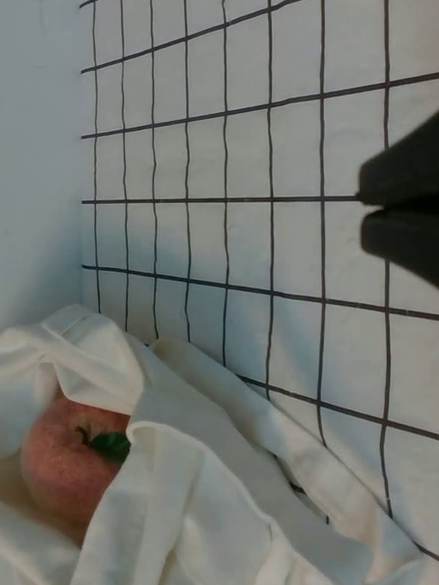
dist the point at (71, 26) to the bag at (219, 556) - 39cm
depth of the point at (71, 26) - 57cm
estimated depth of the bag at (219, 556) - 38cm
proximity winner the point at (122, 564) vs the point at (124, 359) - the point at (122, 564)
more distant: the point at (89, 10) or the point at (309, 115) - the point at (89, 10)
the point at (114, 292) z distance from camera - 55cm
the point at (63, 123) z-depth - 57cm
